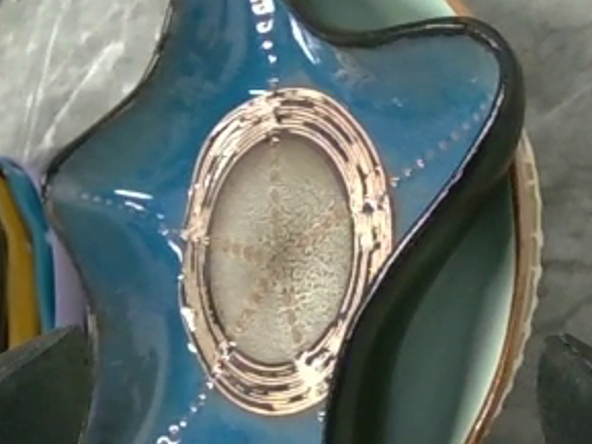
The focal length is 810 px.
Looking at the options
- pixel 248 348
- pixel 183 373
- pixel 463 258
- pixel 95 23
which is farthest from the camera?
pixel 95 23

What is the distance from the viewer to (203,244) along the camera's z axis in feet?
0.96

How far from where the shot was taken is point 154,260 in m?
0.30

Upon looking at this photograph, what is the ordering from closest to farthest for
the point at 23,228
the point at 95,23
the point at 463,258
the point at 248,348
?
the point at 463,258, the point at 248,348, the point at 23,228, the point at 95,23

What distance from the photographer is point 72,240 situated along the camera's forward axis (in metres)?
0.31

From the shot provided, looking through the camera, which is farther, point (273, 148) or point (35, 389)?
point (273, 148)

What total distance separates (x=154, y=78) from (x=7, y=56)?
336 mm

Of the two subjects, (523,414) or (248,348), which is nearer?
(523,414)

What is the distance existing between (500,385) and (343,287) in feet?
0.19

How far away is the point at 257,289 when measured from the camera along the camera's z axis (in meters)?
0.27

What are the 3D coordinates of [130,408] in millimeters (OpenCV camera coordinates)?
(-58, 66, 285)

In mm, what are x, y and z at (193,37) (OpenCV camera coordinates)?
(-33, -60, 267)

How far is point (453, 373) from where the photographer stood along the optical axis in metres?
0.20

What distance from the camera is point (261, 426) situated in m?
0.25

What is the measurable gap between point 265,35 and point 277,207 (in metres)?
0.06

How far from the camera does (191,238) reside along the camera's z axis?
0.30 metres

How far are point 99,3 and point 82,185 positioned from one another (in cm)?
19.6

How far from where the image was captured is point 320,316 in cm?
24.3

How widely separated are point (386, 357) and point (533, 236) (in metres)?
0.05

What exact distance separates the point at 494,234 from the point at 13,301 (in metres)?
0.27

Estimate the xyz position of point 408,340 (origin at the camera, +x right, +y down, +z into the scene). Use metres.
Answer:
(0.030, 0.031, 0.209)

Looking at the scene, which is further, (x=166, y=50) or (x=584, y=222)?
(x=166, y=50)

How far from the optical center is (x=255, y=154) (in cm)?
27.4
